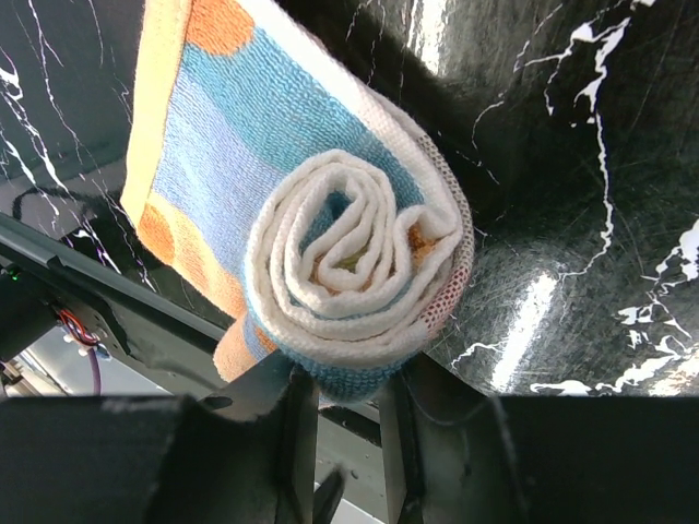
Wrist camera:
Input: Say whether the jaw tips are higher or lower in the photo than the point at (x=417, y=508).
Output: higher
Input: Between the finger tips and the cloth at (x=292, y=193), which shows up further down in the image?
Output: the finger tips
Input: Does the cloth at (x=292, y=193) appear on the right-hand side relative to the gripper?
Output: no
